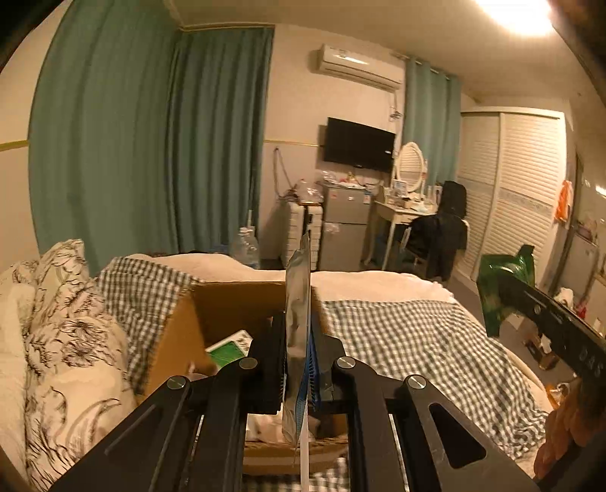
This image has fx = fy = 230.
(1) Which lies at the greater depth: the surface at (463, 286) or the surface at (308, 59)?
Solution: the surface at (463, 286)
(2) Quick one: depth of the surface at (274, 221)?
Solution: 223 cm
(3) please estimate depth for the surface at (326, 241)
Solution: 196 cm
